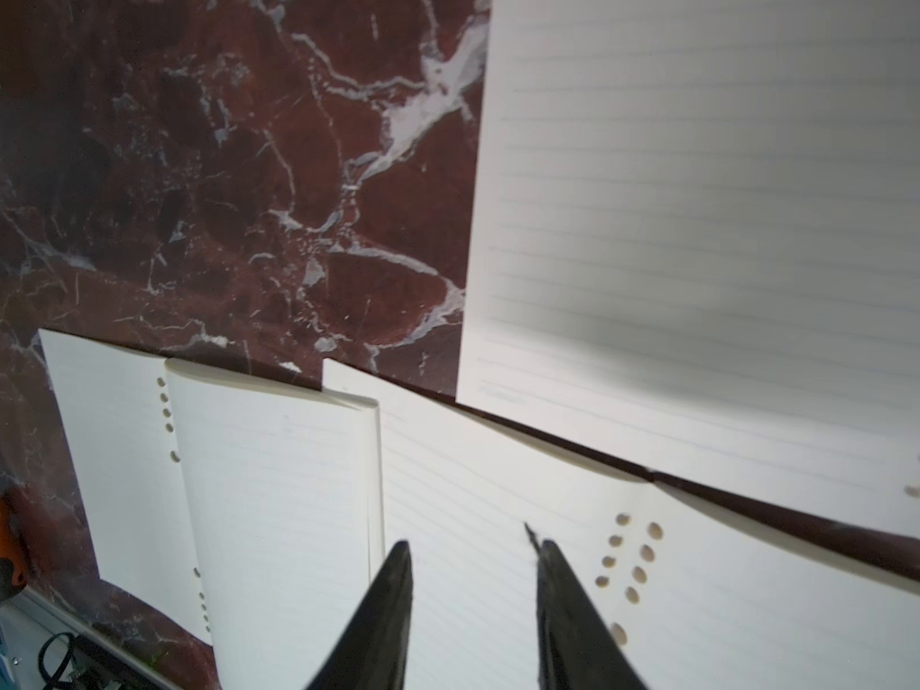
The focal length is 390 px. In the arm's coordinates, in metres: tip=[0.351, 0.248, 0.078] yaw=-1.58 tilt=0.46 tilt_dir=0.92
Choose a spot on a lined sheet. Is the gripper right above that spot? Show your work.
Lined sheet: at (755, 211)
Going straight down, the gripper lands at: (532, 449)
Error right in the image ≈ 0.062 m
Error up in the image ≈ 0.081 m
Image right, in the arm's axes = (cos(yaw), sin(yaw)) = (cos(-1.58), sin(-1.58)) = (-0.009, -1.000)
Image up, in the arm's axes = (-sin(yaw), cos(yaw)) = (1.000, -0.009)
Move = error right × image right + error up × image up = 0.062 × (-0.009, -1.000) + 0.081 × (1.000, -0.009) = (0.080, -0.063) m
New position = tip + move = (0.351, 0.248) + (0.080, -0.063) = (0.431, 0.185) m
Distance to move = √(0.080² + (-0.063)²) = 0.102 m
Lined up (within 0.02 m)? 0.102 ≥ 0.02, so no
